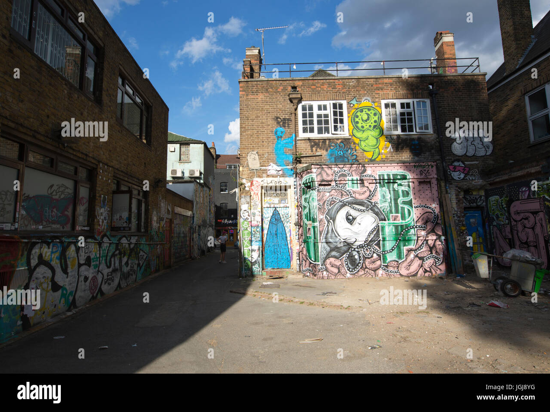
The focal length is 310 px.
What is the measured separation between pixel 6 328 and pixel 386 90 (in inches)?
509

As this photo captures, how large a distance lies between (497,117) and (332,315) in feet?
43.2

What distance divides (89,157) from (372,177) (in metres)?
8.68

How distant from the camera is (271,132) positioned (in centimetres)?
1193

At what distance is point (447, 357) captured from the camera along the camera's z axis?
4012 mm

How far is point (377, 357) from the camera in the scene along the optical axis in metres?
4.08

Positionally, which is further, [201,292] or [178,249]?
[178,249]

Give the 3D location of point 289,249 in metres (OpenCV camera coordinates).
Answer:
(0.52, 1.61, 11.47)

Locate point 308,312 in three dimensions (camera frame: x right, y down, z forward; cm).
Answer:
(70, 226, 660)

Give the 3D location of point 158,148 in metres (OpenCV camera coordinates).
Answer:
(-5.29, -2.63, 14.24)

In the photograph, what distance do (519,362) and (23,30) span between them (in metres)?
9.46

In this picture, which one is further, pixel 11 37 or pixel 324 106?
pixel 324 106

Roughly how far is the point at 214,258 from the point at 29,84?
16.7 m

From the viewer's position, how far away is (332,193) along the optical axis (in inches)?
431

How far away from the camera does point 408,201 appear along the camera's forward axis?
36.0ft

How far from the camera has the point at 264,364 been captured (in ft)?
13.0

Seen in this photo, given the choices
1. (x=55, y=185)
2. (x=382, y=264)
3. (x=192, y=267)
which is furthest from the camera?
(x=192, y=267)

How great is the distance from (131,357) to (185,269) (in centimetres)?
1109

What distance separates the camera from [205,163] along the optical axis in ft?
89.7

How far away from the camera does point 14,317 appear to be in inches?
207

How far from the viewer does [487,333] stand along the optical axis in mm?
4895
